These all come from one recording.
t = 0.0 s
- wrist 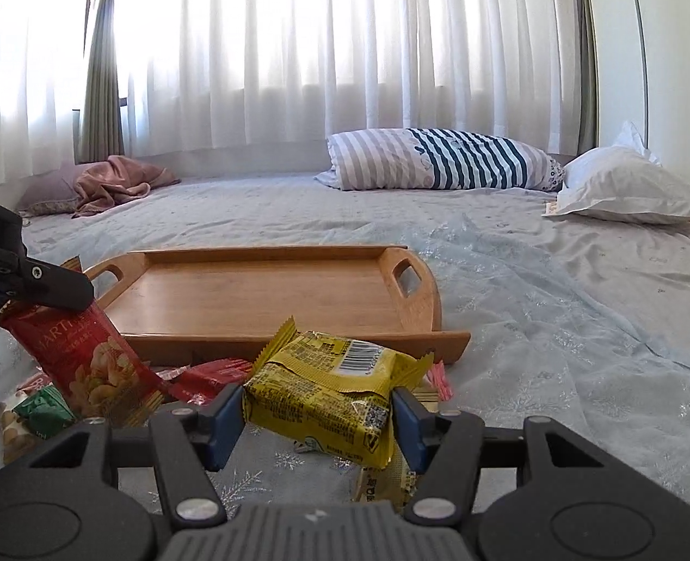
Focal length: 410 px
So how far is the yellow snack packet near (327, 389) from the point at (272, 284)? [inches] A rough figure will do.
12

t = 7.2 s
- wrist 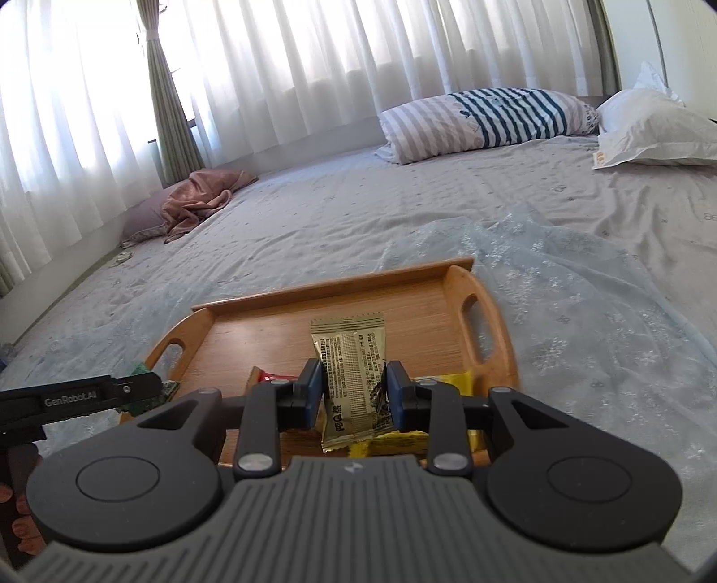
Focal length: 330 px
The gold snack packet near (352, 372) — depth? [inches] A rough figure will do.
5

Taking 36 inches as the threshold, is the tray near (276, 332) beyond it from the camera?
no

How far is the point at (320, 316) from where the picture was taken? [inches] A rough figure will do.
15

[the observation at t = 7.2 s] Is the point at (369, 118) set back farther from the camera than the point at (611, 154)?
yes

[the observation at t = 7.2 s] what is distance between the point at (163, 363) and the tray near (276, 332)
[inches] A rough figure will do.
6

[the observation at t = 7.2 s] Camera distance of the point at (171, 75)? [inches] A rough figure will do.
52

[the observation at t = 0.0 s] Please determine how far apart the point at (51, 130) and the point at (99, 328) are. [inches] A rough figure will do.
63

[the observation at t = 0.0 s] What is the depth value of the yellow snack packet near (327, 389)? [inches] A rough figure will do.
5

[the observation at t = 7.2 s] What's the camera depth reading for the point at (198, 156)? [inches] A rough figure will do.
61

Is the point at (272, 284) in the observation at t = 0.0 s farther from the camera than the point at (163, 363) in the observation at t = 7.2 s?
yes

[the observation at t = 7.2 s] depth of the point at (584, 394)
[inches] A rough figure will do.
8

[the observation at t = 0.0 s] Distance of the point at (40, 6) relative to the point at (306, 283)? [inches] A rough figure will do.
67

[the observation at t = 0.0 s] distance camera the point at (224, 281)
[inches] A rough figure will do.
18

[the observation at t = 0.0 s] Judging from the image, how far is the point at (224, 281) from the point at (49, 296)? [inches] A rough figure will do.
12

